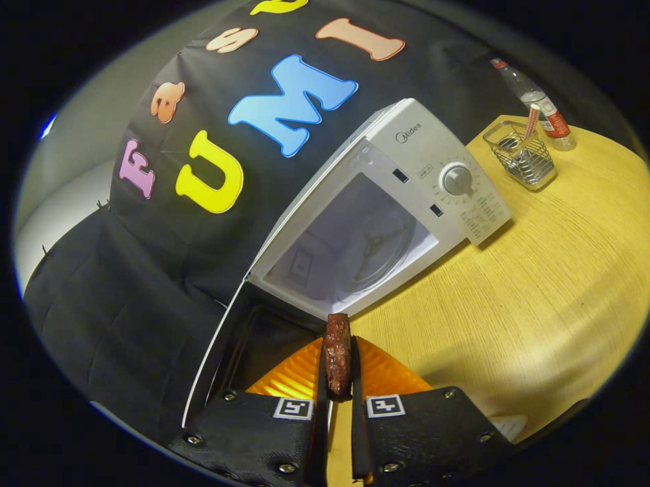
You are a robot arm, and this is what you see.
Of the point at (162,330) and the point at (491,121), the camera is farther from the point at (162,330).
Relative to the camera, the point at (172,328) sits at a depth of seventy-four centimetres.
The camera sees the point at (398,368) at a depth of nine centimetres.
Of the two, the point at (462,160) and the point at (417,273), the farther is the point at (417,273).
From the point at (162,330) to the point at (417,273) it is one hundred one centimetres.
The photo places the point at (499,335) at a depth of sixteen centimetres.
